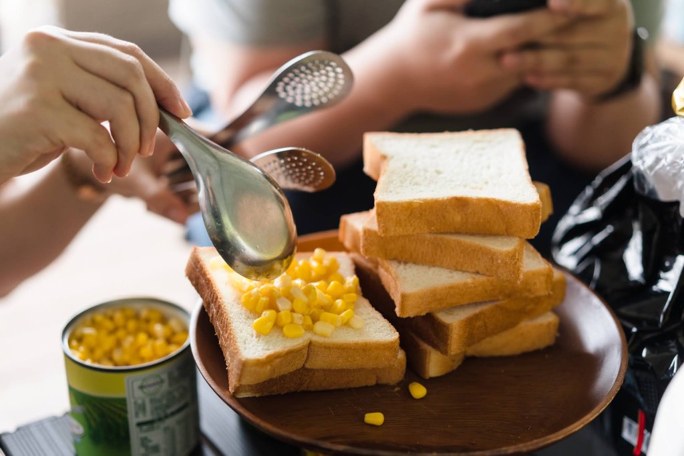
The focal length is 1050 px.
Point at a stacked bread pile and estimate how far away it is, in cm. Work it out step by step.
Pixel: (454, 246)
Opposite edges: (419, 135), (489, 354)
Size in pixels = √((489 - 419)² + (354 - 135)²) = 230 px
Real size ≈ 13.9 cm
Depth = focal length × real size / size in pixels = 1050 × 13.9 / 230 = 63.5 cm
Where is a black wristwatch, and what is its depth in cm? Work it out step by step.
Pixel: (632, 68)
Opposite edges: (615, 97), (647, 31)
Size in pixels = √((647 - 615)² + (97 - 31)²) = 73 px
Real size ≈ 6.4 cm
Depth = focal length × real size / size in pixels = 1050 × 6.4 / 73 = 92.1 cm
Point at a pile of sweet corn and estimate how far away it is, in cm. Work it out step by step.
Pixel: (300, 297)
Opposite edges: (210, 266), (355, 300)
Size in pixels = √((355 - 210)² + (300 - 266)²) = 149 px
Real size ≈ 8.6 cm
Depth = focal length × real size / size in pixels = 1050 × 8.6 / 149 = 60.6 cm
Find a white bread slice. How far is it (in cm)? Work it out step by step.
Pixel: (280, 348)
Opposite edges: (206, 309), (395, 358)
Size in pixels = √((395 - 206)² + (358 - 309)²) = 195 px
Real size ≈ 11.0 cm
Depth = focal length × real size / size in pixels = 1050 × 11.0 / 195 = 59.2 cm
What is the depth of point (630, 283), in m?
0.669
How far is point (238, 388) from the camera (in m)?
0.580
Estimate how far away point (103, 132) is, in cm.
56.0
